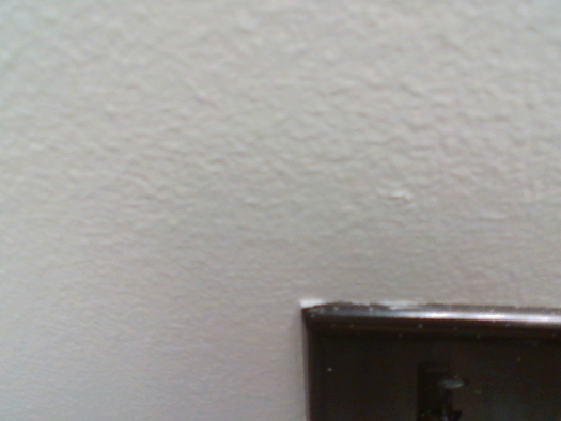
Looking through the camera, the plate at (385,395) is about 6.3 inches away.
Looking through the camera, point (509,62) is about 3.2 inches away.
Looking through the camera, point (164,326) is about 5.8 inches away.
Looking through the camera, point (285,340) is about 5.9 inches away.
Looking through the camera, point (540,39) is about 3.1 inches away.
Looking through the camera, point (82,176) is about 4.1 inches away.
